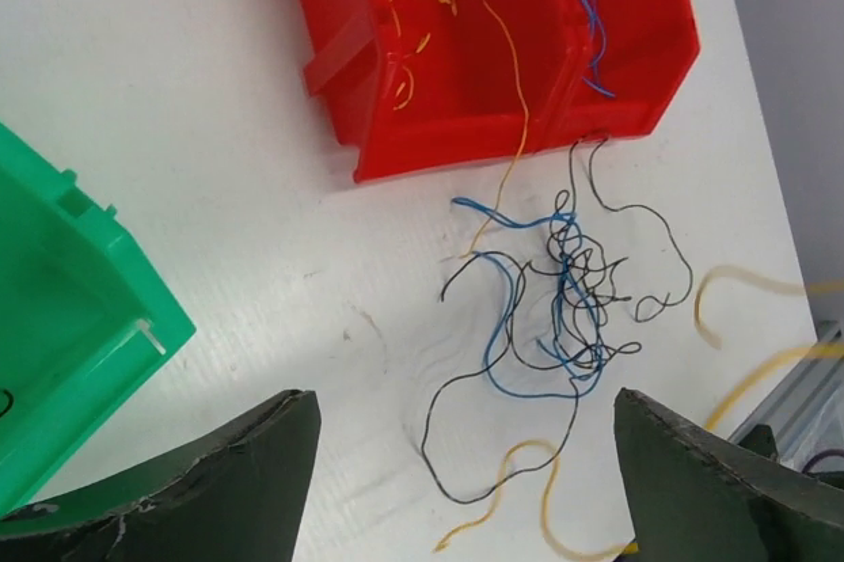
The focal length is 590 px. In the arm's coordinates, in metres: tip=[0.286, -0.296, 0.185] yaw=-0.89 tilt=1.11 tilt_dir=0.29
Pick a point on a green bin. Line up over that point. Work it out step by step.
Green bin: at (37, 312)
Spot straight below the gripper: (257, 398)
Error right in the picture ≈ -0.087 m
Error up in the picture ≈ 0.032 m
Picture right, in the arm's axes = (cos(yaw), sin(yaw)) = (cos(-0.89), sin(-0.89)) = (0.629, -0.777)
Picture up, in the arm's axes = (-sin(yaw), cos(yaw)) = (0.777, 0.629)
Move = error right · picture right + error up · picture up = -0.087 · (0.629, -0.777) + 0.032 · (0.777, 0.629) = (-0.030, 0.088) m
Goal = tip + move = (0.286, -0.296) + (-0.030, 0.088) = (0.256, -0.208) m
Length of the move = √((-0.030)² + 0.088²) = 0.093 m
Already lined up (within 0.02 m)? 0.093 ≥ 0.02, so no
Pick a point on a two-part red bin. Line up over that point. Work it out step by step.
Two-part red bin: at (417, 82)
Spot straight below the gripper: (257, 398)
Error right in the picture ≈ 0.077 m
Error up in the picture ≈ 0.176 m
Picture right, in the arm's axes = (cos(yaw), sin(yaw)) = (cos(-0.89), sin(-0.89)) = (0.629, -0.777)
Picture up, in the arm's axes = (-sin(yaw), cos(yaw)) = (0.777, 0.629)
Move = error right · picture right + error up · picture up = 0.077 · (0.629, -0.777) + 0.176 · (0.777, 0.629) = (0.185, 0.051) m
Goal = tip + move = (0.286, -0.296) + (0.185, 0.051) = (0.471, -0.245) m
Length of the move = √(0.185² + 0.051²) = 0.192 m
Already lined up (within 0.02 m)? 0.192 ≥ 0.02, so no
